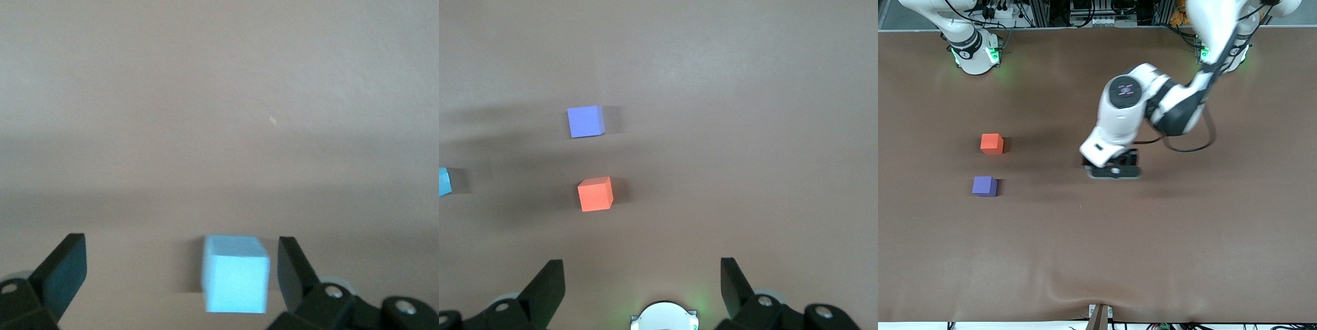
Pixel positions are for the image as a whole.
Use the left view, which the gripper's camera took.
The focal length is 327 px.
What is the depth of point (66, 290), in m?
0.130
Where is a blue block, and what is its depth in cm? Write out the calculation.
Location: (235, 273)
Endpoints: (233, 313), (237, 236)
Apparent span = √((237 - 233)² + (313 - 236)²) = 77 px
Actual span ≈ 7.7 cm
Distance from the camera = focal length · actual span / apparent span = 327 · 7.7 / 77 = 32.7 cm
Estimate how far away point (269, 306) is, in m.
0.385
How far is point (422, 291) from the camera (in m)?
0.393
